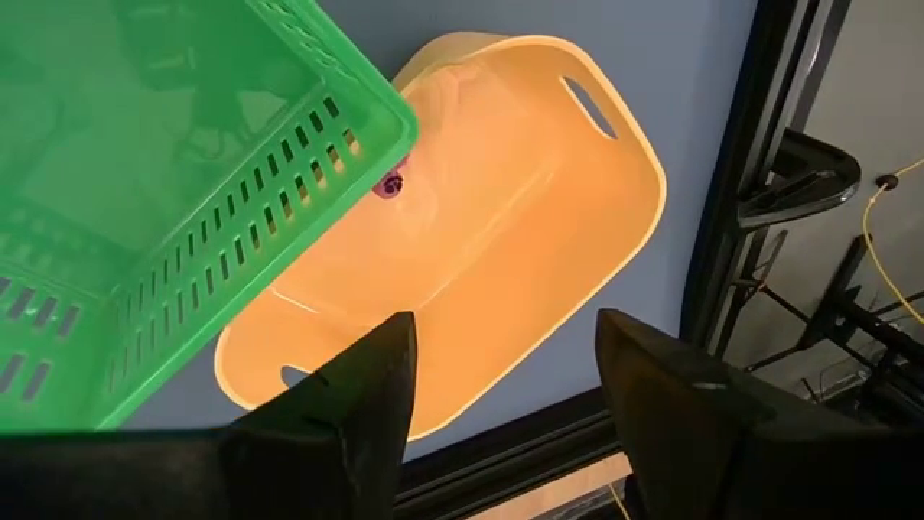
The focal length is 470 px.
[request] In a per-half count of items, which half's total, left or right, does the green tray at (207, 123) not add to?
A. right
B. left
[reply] A.
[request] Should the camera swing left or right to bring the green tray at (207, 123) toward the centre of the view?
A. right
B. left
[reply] B.
